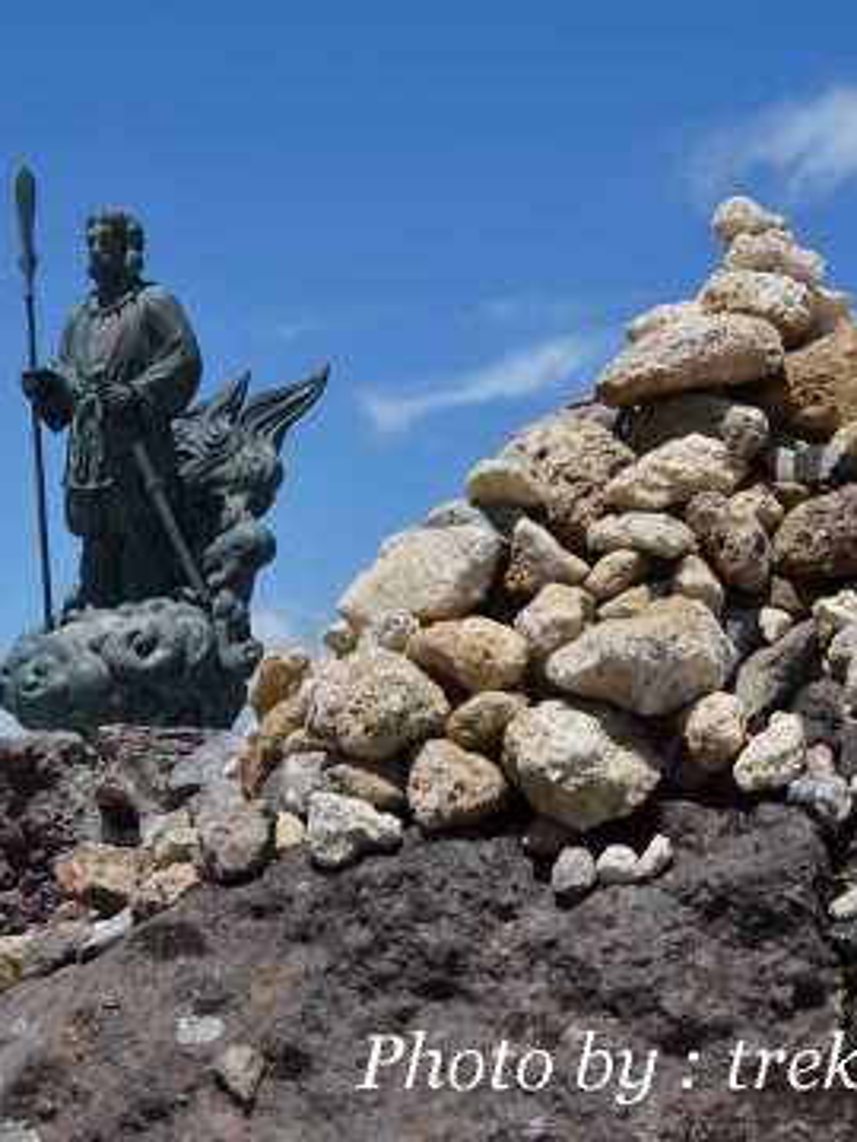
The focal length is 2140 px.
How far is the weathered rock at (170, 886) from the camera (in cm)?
455.1
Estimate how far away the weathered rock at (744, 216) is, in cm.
543.4
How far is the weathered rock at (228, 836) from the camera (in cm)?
441.0
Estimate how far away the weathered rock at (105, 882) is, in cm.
495.7
